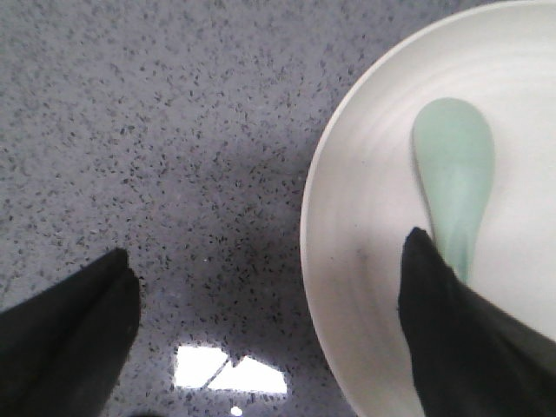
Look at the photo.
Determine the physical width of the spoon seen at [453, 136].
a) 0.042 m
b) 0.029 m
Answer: b
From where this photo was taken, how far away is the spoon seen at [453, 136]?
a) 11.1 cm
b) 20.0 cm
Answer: b
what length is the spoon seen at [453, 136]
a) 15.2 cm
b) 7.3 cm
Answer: b
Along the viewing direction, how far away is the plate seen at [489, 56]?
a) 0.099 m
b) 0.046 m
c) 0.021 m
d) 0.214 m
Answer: d
